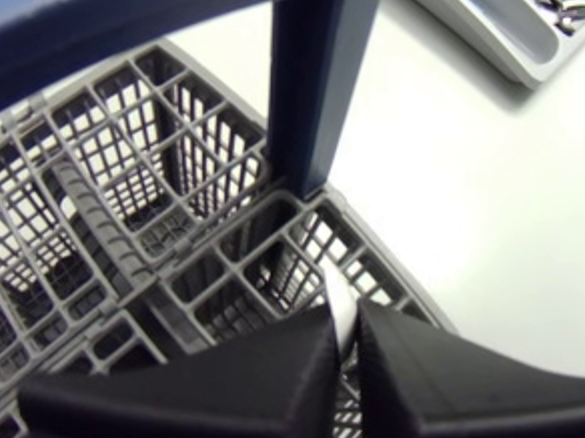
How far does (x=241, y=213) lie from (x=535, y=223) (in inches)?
9.66

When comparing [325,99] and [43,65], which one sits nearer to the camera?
[43,65]

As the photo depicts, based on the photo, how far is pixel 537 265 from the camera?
0.274 meters

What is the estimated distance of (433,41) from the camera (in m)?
0.347

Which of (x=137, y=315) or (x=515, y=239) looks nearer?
(x=137, y=315)

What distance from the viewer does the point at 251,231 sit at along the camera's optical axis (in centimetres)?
13.1

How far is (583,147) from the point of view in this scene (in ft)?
1.077

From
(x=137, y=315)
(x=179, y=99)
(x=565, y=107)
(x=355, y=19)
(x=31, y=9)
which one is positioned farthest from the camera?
(x=565, y=107)

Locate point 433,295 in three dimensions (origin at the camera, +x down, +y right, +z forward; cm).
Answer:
(4.6, 8.2, 25.6)

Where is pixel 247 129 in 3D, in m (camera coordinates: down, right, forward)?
(-0.029, -0.015, 0.144)

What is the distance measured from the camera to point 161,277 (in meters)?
0.117

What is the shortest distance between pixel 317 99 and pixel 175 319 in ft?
0.223

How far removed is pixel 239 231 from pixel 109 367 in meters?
0.052

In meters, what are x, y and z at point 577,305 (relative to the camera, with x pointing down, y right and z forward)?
(0.063, 0.195, 0.266)

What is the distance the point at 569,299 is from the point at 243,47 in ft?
0.964

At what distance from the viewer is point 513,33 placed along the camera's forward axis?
0.366 meters

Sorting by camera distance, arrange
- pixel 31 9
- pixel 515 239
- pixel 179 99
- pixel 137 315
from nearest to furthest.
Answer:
pixel 31 9, pixel 137 315, pixel 179 99, pixel 515 239

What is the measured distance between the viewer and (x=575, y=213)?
297 mm

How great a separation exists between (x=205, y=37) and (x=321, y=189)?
0.229m

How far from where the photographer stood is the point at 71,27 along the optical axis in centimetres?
3.3

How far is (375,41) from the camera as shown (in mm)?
335

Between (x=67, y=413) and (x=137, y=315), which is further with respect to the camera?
(x=137, y=315)
